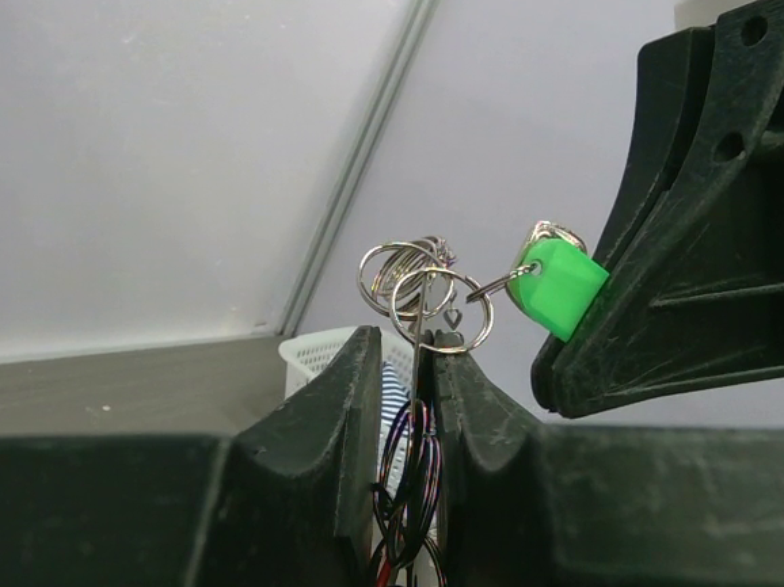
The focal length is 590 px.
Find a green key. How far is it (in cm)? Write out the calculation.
Location: (554, 290)
Edge pixels: (532, 319), (577, 247)
Size in pixels = sqrt((577 - 532)^2 + (319 - 247)^2) = 85 px
Actual size: about 2.2 cm
Distance from the camera = focal length * actual size / size in pixels = 590 * 2.2 / 85 = 15.3 cm
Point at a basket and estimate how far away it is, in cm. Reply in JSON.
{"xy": [305, 351], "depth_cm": 78.2}
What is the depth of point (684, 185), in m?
0.156
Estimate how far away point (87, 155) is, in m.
0.645
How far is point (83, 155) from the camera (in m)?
0.642
